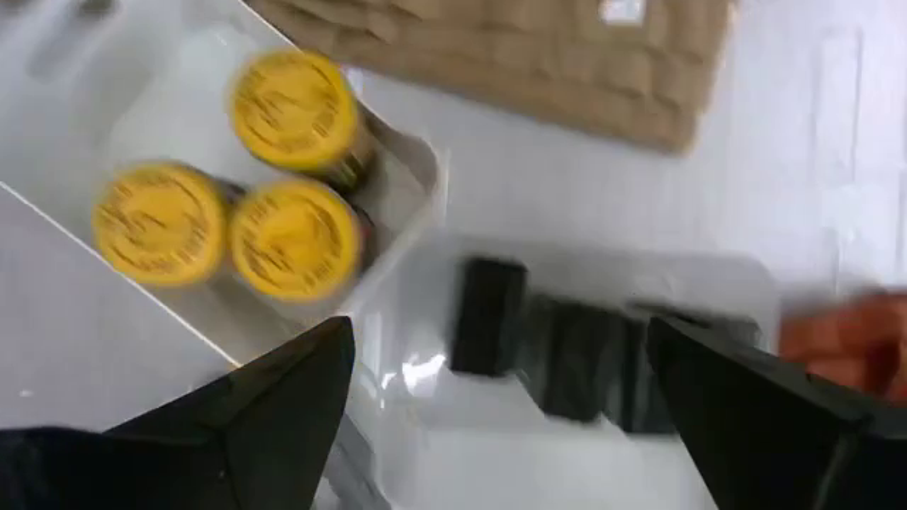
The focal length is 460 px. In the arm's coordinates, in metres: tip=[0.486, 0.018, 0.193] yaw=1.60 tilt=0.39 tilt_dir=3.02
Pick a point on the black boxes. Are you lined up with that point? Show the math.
Black boxes: at (567, 347)
Where the gripper would land: (470, 303)
Offset right in the image ≈ 0.046 m
Offset up in the image ≈ -0.022 m
Image right, in the arm's axes = (cos(yaw), sin(yaw)) = (cos(1.60), sin(1.60)) = (-0.029, 1.000)
Image up, in the arm's axes = (-sin(yaw), cos(yaw)) = (-1.000, -0.029)
Move = offset right × image right + offset up × image up = 0.046 × (-0.029, 1.000) + (-0.022) × (-1.000, -0.029) = (0.021, 0.047) m
New position = tip + move = (0.486, 0.018) + (0.021, 0.047) = (0.507, 0.065) m
Length of the move = √(0.021² + 0.047²) = 0.051 m
Lined up (within 0.02 m)? 0.051 ≥ 0.02, so no
